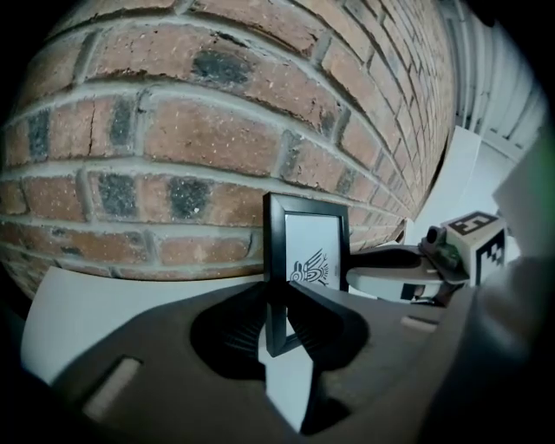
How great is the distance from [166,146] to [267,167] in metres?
0.086

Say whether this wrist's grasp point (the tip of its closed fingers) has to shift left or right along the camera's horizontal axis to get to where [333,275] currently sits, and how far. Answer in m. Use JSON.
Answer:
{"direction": "right", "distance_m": 0.056}

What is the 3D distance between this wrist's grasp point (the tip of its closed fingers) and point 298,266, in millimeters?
18

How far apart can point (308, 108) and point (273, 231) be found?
0.384 feet

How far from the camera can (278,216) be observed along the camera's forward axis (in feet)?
0.356

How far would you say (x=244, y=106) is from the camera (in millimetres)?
79

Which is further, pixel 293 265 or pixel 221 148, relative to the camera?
pixel 293 265

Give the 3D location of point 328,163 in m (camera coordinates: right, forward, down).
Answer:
(0.062, 0.144, -0.068)

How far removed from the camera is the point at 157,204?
8.9cm

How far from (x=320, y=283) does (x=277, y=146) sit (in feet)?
0.467

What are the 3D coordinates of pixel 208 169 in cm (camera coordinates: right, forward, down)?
(-5.5, 9.6, -4.1)

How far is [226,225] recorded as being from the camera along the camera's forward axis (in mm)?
132

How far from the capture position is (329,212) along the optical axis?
13.3 cm

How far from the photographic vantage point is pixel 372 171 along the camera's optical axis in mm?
197

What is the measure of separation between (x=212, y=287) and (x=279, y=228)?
0.126m

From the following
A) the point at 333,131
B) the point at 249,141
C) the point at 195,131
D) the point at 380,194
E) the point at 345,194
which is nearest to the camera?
the point at 195,131

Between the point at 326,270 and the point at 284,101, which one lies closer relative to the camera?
the point at 284,101

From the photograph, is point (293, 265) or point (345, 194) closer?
point (293, 265)

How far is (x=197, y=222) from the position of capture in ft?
0.378

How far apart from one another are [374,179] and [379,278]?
19.9 centimetres

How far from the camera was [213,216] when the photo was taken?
0.120 meters

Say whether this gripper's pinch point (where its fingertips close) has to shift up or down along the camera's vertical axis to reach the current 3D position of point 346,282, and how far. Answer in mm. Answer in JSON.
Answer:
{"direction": "down", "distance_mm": 22}

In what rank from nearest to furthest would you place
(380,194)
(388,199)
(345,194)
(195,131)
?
(195,131), (345,194), (380,194), (388,199)

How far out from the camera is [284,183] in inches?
5.32

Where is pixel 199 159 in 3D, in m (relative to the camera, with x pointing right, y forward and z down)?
(-0.060, 0.087, -0.047)

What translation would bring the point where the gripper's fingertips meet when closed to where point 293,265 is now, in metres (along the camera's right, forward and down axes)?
(0.008, 0.006, -0.011)

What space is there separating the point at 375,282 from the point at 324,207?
9.2cm
